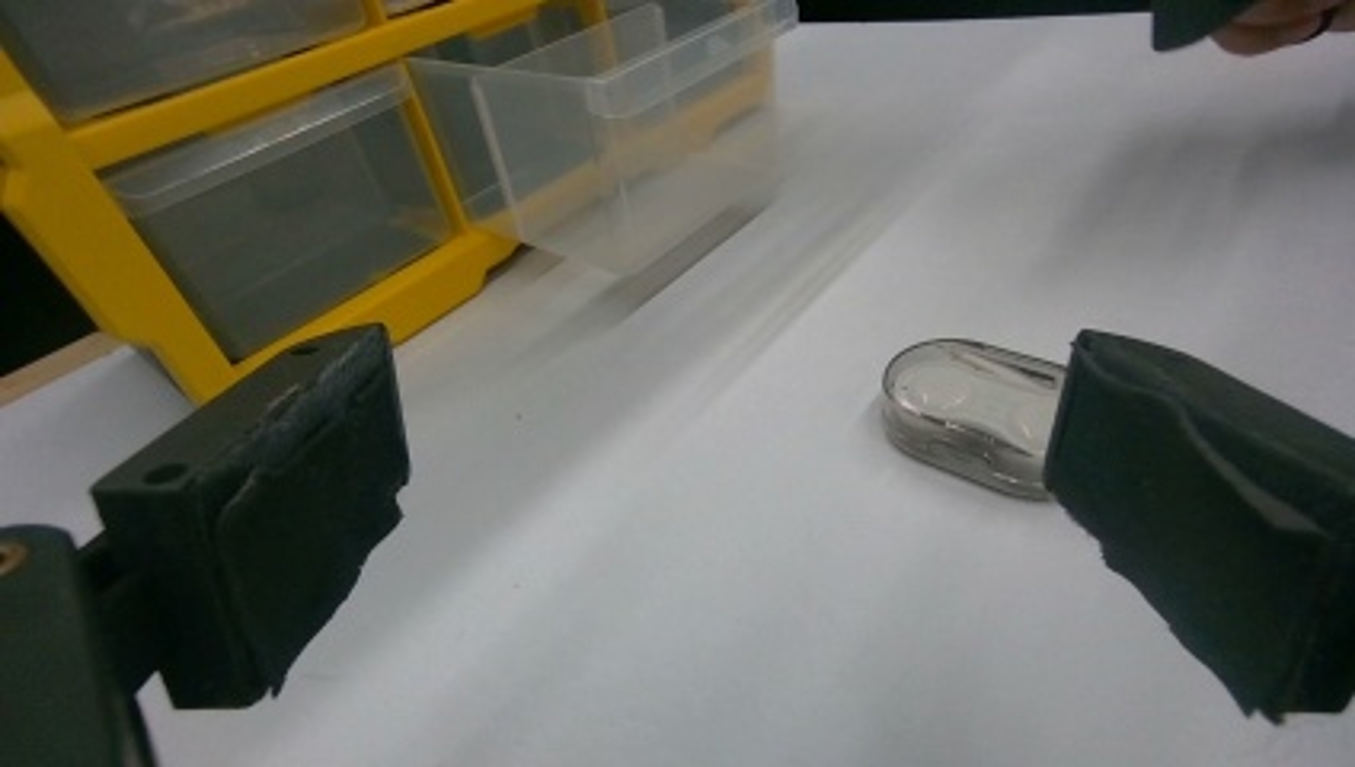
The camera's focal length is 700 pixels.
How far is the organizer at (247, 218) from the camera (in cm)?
25.6
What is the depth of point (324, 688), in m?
0.183
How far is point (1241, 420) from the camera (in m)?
0.063
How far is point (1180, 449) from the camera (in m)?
0.067
